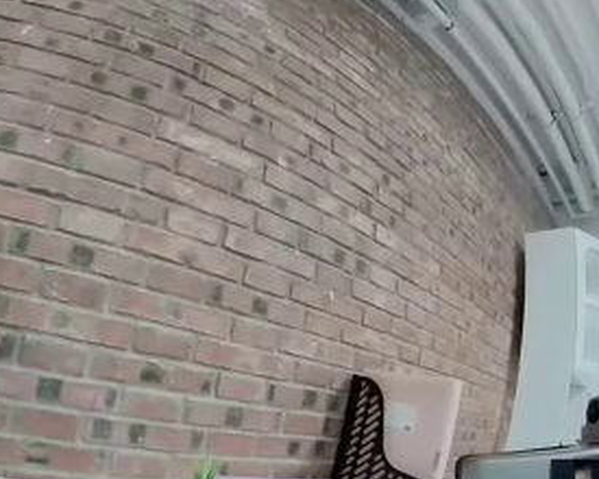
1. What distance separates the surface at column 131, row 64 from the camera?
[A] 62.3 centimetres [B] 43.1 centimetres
[A]
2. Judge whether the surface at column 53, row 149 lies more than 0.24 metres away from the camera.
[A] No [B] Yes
[B]
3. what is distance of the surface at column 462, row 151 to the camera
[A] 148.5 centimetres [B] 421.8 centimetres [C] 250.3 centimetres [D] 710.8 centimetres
[A]
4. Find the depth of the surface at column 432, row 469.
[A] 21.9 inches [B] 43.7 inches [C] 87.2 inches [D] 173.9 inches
[A]
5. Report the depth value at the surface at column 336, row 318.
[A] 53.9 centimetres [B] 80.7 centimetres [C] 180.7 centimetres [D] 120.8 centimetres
[B]
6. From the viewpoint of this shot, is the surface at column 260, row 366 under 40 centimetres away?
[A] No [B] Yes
[A]
